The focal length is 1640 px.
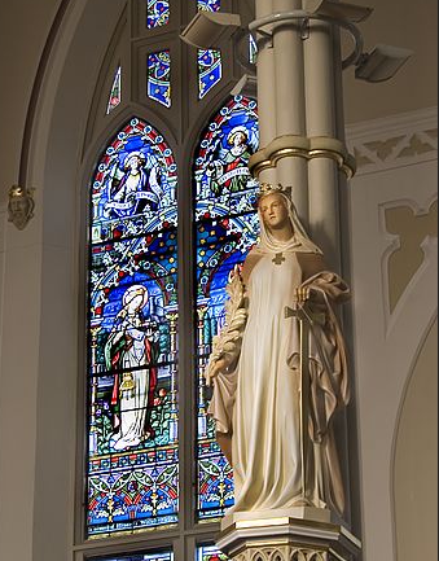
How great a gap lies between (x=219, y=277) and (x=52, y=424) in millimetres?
1443

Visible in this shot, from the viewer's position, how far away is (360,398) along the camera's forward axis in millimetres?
9503

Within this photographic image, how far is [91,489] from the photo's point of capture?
419 inches

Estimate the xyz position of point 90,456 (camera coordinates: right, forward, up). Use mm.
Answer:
(-845, 10722, -1149)

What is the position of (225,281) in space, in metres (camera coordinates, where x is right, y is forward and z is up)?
(0.04, 10.74, -0.01)

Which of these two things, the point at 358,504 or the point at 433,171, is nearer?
the point at 358,504

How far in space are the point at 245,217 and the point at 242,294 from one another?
387 cm

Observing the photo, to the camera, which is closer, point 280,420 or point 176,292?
point 280,420

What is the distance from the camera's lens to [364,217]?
992 centimetres

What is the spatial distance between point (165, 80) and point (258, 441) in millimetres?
5295

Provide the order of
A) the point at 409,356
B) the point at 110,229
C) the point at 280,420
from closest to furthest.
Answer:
the point at 280,420, the point at 409,356, the point at 110,229

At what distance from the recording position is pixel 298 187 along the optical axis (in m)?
7.29

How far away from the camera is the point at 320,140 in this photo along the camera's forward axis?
7.34m

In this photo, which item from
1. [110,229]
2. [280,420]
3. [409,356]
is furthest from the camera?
[110,229]

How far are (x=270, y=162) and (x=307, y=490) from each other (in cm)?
157

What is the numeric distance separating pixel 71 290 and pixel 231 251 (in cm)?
116

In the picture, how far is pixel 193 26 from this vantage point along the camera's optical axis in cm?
771

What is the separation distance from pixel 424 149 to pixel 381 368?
137cm

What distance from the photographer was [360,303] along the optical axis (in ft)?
31.8

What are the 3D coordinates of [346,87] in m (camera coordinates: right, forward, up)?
(0.79, 10.24, 1.20)

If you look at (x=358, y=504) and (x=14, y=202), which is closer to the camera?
(x=358, y=504)

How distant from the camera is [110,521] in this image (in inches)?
413

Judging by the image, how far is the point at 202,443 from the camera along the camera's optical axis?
10.4 metres
